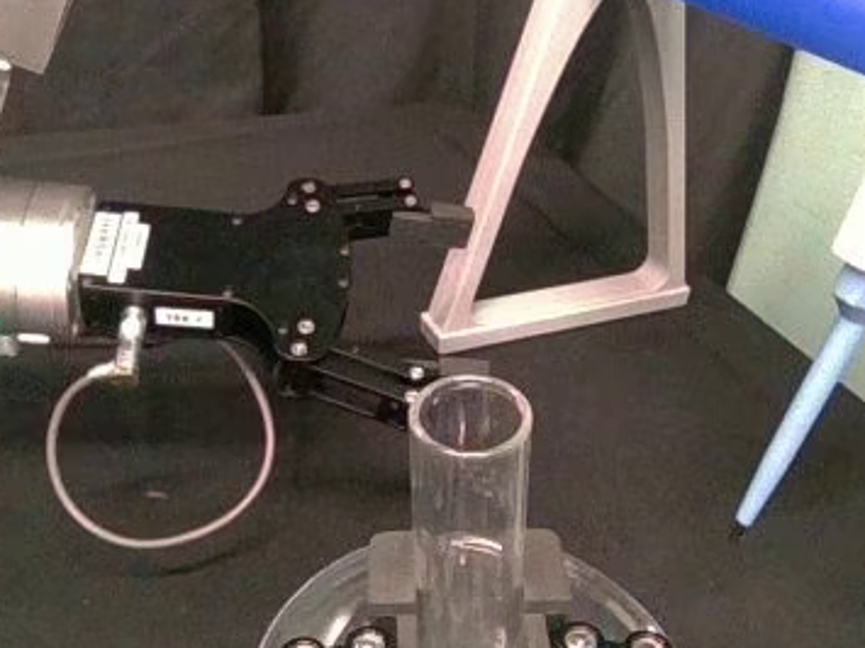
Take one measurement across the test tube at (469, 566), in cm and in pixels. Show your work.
True span ≈ 1.5 cm
Endpoints: (417, 566), (522, 566)
Apparent span = 522 − 417 = 105 px
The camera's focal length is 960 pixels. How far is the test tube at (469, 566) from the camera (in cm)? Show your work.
Distance = focal length × true span ÷ apparent span = 960 × 1.5 ÷ 105 = 13.7 cm
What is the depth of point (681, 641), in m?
0.37
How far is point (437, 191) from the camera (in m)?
0.71
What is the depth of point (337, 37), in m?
0.81
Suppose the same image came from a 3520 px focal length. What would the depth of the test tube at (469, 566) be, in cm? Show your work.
Distance = focal length × true span ÷ apparent span = 3520 × 1.5 ÷ 105 = 50.3 cm
